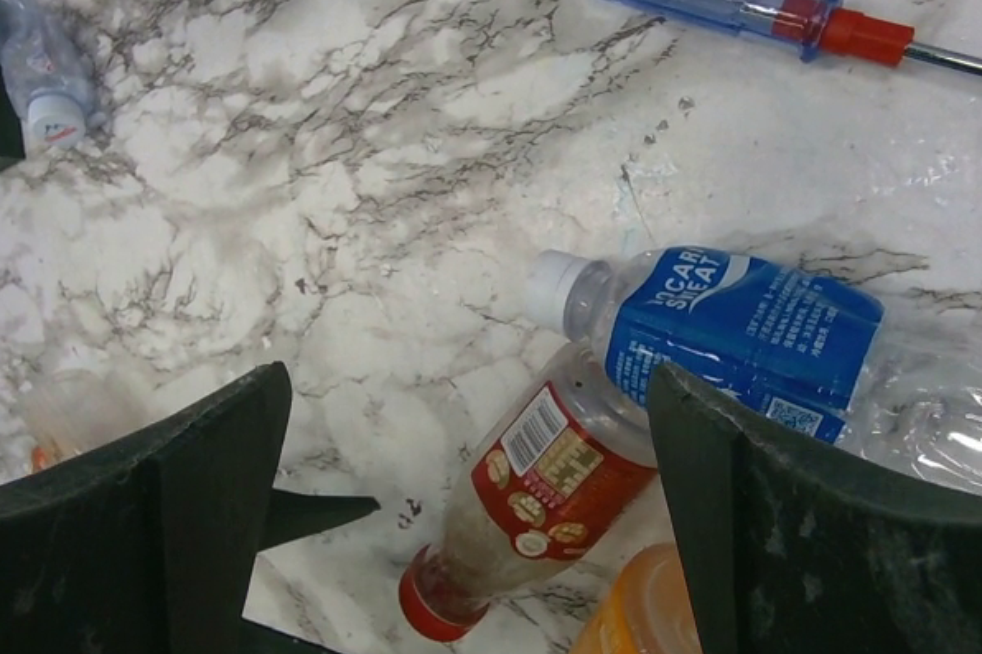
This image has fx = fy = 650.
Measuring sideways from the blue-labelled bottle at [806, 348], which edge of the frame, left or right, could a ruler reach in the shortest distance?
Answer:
right
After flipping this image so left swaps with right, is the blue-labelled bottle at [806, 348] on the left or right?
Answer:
left
